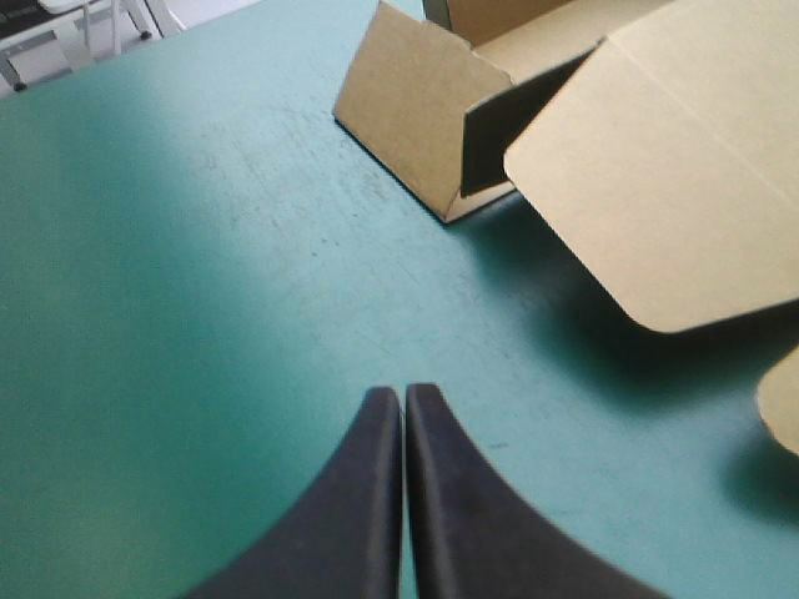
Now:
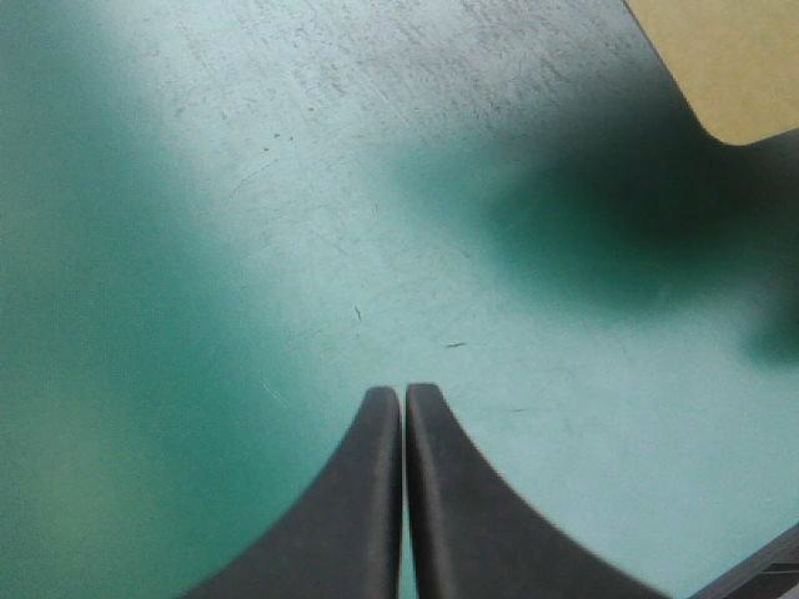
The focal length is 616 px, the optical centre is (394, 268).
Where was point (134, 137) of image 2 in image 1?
[193, 245]
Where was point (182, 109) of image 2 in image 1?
[237, 217]
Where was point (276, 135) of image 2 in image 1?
[323, 240]
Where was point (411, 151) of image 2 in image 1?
[450, 254]
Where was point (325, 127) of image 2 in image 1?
[368, 232]
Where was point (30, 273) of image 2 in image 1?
[96, 376]
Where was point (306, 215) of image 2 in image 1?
[352, 316]
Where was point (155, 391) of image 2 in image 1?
[210, 493]
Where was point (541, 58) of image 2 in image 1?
hidden
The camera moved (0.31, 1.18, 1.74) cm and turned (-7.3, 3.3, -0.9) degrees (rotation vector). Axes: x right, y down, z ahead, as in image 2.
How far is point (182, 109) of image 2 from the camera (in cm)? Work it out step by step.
Match in image 1: (237, 217)
Lens distortion: small
With the camera's turn undone = (237, 217) rotated by (7.3, -3.3, 0.9) degrees = (197, 132)
Parallax in y = 132 - 109 = 23 px
Pixels from centre = 132 - 268 = -136 px
Depth = (focal length * move down - pixels from centre * move ahead) / parallax = (616 * 1.18 - (-136) * 1.74) / 23 = (726.88 - (-236.64)) / 23 = 963.52 / 23 = 41.9 cm
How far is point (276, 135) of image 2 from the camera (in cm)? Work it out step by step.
Match in image 1: (323, 240)
Lens distortion: small
With the camera's turn undone = (323, 240) rotated by (7.3, -3.3, 0.9) degrees = (287, 158)
Parallax in y = 158 - 135 = 23 px
Pixels from centre = 158 - 268 = -110 px
Depth = (focal length * move down - pixels from centre * move ahead) / parallax = (616 * 1.18 - (-110) * 1.74) / 23 = (726.88 - (-191.4)) / 23 = 918.28 / 23 = 39.9 cm
